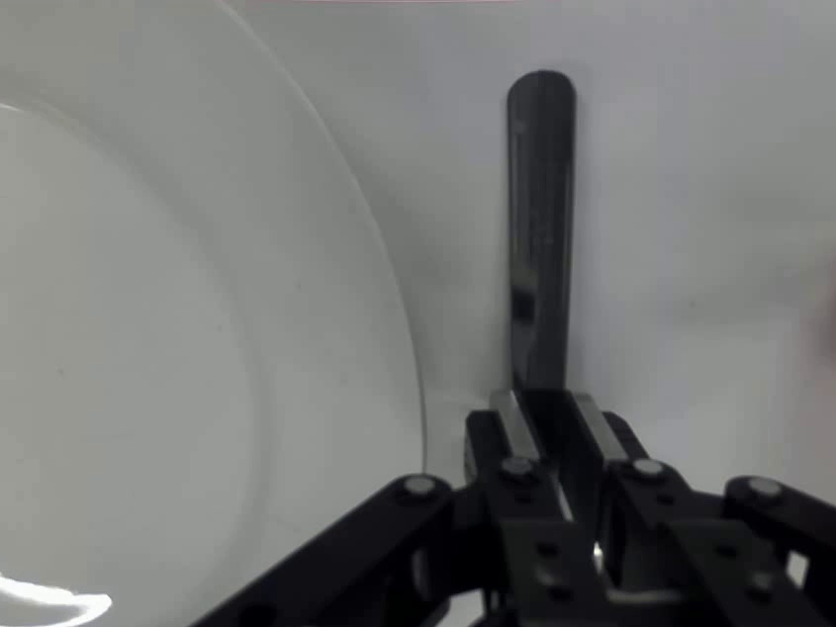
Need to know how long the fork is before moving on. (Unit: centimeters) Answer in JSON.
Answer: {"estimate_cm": 7.6}
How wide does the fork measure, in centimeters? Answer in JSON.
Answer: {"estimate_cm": 1.6}
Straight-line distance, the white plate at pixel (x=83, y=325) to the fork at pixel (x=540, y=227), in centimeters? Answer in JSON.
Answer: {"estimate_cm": 12.4}
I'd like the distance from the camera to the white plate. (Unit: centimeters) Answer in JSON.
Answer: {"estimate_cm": 18.4}
